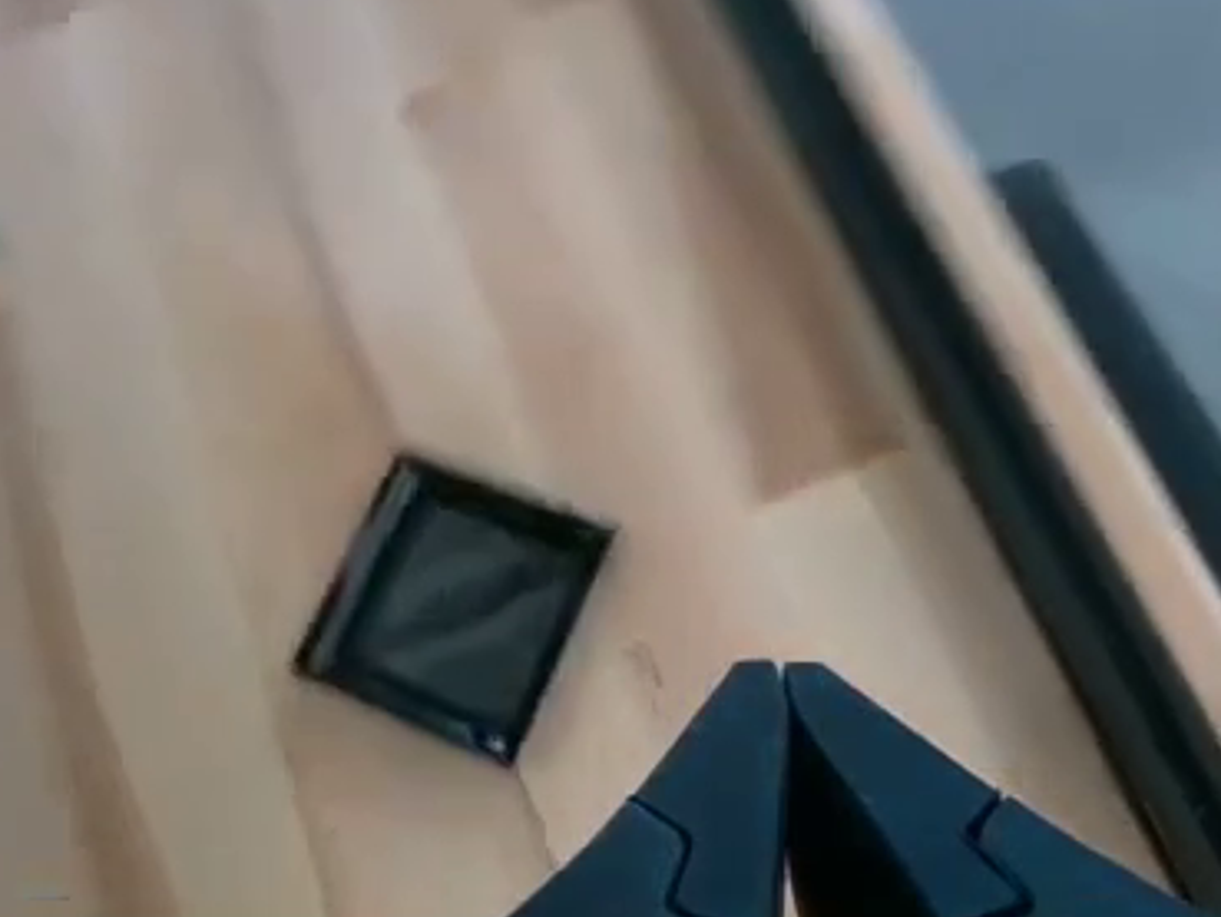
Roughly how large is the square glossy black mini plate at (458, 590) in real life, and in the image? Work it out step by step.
Actual size: about 6.0 cm
Opposite edges: (402, 715), (501, 491)
Size in the image = sqrt((501 - 402)^2 + (715 - 491)^2) = 245 px
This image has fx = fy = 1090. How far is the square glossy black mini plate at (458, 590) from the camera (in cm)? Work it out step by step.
Distance from the camera = focal length * actual size / size in the image = 1090 * 6.0 / 245 = 26.7 cm
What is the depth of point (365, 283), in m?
0.31
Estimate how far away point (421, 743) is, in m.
0.27
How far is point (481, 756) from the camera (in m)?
0.26
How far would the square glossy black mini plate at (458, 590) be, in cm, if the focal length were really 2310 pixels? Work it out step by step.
Distance from the camera = focal length * actual size / size in the image = 2310 * 6.0 / 245 = 56.6 cm
